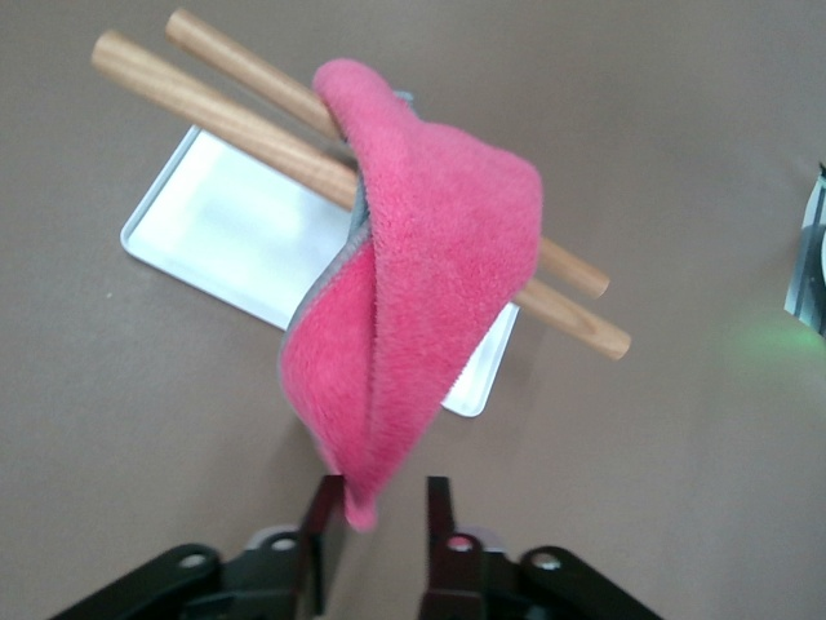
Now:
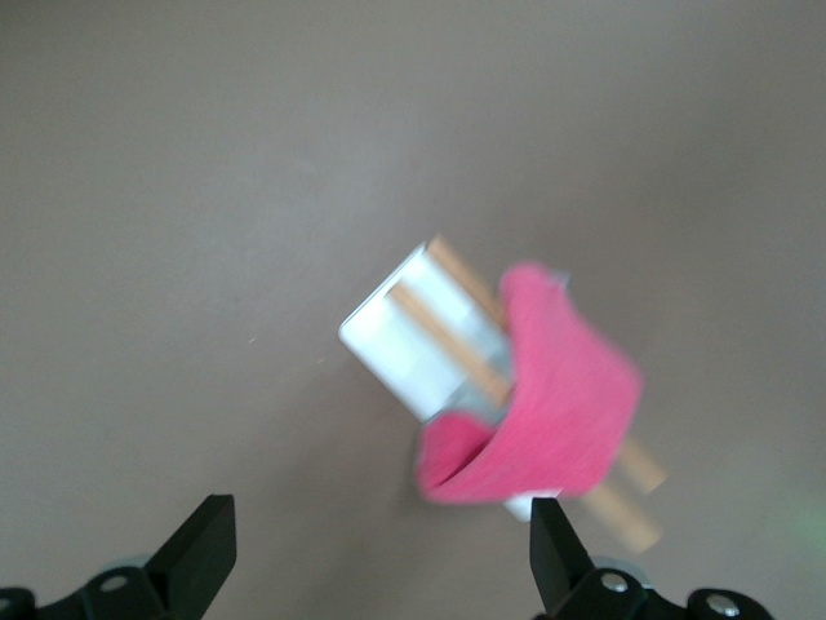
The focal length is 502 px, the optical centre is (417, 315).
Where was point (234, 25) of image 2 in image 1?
out of view
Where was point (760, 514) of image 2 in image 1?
[717, 322]
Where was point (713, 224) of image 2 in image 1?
[552, 27]
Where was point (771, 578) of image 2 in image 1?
[751, 386]
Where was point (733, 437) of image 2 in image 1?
[660, 247]
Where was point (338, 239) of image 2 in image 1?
[82, 123]
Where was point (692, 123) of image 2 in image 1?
out of view
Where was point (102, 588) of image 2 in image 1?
on the gripper
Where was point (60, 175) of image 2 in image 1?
out of view
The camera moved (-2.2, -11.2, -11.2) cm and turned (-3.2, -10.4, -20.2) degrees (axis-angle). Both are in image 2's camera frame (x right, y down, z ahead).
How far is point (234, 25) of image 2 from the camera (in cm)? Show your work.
In image 1: out of view, so can't triangulate
Depth by eye ≈ 39.7 cm
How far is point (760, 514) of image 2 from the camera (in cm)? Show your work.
In image 1: (717, 322)
Lens distortion: small
Corrected for the turn = (717, 322) rotated by (3.2, 10.4, 20.2) degrees = (833, 428)
Shift in y = 428 − 514 = -86 px
Pixels from centre = 428 − 315 = 113 px
Depth = (focal length × move down − pixels from centre × move ahead) / shift = (502 × (-11.2) − 113 × (-11.2)) / (-86) = (-5622.4 − (-1265.6)) / (-86) = -4356.8 / (-86) = 50.7 cm
